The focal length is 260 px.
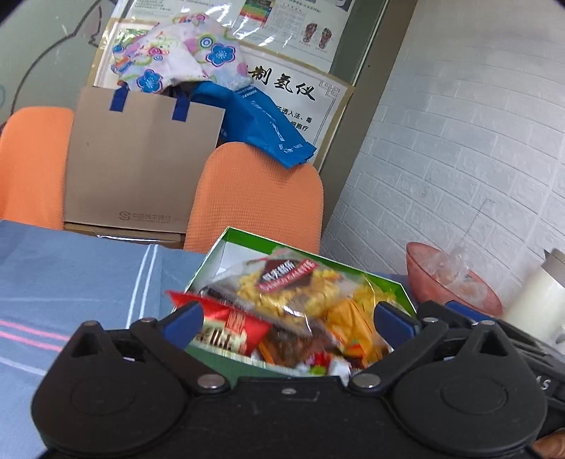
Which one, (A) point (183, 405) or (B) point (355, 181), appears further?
(B) point (355, 181)

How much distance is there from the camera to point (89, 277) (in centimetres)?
24.4

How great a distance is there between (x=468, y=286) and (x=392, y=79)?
855mm

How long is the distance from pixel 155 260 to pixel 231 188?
0.320 meters

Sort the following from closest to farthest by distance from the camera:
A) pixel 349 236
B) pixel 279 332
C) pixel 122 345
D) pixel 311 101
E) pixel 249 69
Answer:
pixel 122 345 → pixel 279 332 → pixel 249 69 → pixel 311 101 → pixel 349 236

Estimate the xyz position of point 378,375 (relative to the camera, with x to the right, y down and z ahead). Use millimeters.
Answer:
(24, 37, 62)

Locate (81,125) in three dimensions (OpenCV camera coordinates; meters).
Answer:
(-0.523, -0.288, 0.449)

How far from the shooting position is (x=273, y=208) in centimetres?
66.2

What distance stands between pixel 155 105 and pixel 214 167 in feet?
0.766

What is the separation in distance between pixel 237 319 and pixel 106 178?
600 millimetres

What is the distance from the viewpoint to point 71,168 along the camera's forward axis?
0.477m

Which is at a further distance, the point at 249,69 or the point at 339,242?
the point at 339,242

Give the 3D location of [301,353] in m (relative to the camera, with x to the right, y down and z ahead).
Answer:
(0.009, 0.095, 0.207)

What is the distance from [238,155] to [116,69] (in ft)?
1.595

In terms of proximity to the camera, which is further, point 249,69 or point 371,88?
point 371,88

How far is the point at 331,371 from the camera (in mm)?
196

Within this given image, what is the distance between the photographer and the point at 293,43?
2.392ft

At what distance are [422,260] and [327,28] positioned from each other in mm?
856

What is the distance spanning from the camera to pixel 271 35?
2.283 feet

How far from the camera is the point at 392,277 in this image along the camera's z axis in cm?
55.0

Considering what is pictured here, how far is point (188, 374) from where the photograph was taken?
0.062 meters

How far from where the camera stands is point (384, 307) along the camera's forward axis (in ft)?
0.377

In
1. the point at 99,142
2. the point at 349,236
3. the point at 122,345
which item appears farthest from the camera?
the point at 349,236
